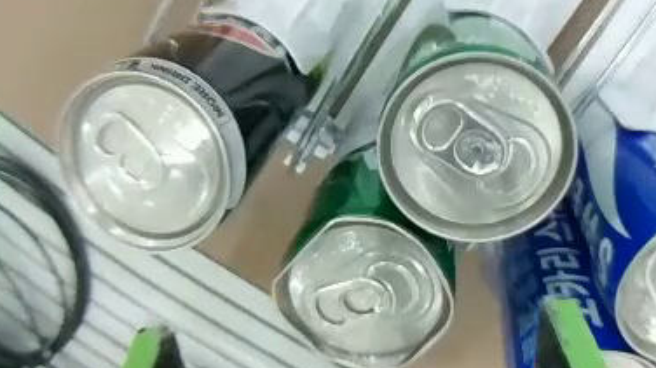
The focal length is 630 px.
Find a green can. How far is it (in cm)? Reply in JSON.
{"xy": [475, 131], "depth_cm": 15.6}
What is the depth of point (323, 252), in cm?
17.1
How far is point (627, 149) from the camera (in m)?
0.216
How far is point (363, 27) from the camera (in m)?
0.280
